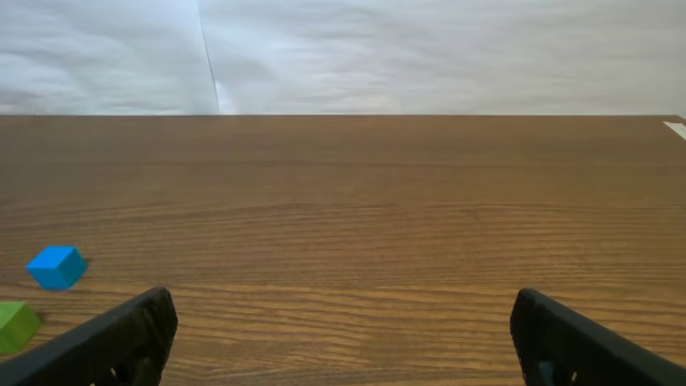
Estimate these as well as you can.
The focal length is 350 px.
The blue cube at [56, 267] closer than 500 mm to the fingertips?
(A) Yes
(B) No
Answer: A
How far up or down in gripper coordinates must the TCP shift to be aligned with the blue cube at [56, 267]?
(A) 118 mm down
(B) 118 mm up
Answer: A
